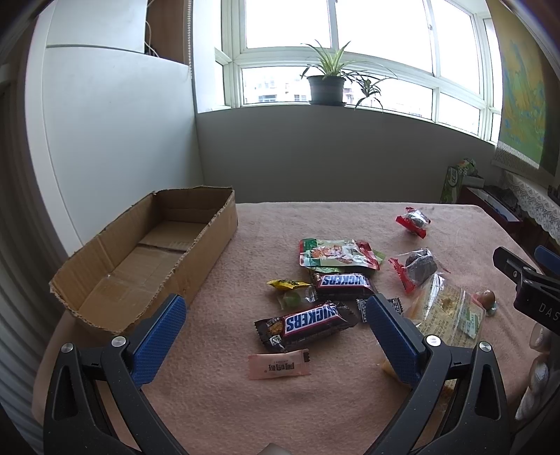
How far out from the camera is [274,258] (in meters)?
0.272

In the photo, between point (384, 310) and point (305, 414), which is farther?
point (305, 414)

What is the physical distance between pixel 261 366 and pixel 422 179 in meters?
0.989

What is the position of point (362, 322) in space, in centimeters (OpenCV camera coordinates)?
(8.3, 8.6, 18.1)

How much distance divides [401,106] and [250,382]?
1844 millimetres

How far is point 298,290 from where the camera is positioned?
8.06 inches

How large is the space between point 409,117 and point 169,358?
0.992 meters

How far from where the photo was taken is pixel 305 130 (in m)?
0.716

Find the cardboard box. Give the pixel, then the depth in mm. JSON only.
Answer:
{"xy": [140, 259], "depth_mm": 269}

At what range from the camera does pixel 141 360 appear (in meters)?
0.058

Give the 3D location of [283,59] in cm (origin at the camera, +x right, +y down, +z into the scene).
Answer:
(4.8, -115.5, 109.7)

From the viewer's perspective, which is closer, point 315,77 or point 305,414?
point 305,414

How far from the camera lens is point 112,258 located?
248mm

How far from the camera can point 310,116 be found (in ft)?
2.255

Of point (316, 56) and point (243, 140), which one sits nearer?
point (243, 140)

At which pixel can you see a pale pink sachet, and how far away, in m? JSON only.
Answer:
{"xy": [279, 364], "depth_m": 0.147}

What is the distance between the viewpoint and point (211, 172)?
804 mm

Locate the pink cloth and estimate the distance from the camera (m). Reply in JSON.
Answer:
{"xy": [315, 402], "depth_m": 0.122}

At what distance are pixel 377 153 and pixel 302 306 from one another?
2.525 ft

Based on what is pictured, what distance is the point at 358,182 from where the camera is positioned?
81.3cm
